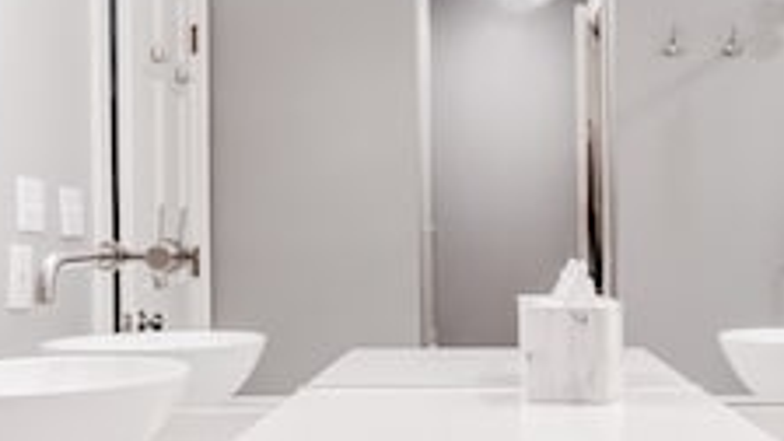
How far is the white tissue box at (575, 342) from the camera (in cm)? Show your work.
Edge pixels: (566, 299), (566, 404)
Real size: about 14.4 cm
Size in the image = 404 - 299 = 105 px
Focal length: about 1010 px
Depth = focal length * real size / size in the image = 1010 * 14.4 / 105 = 138.5 cm
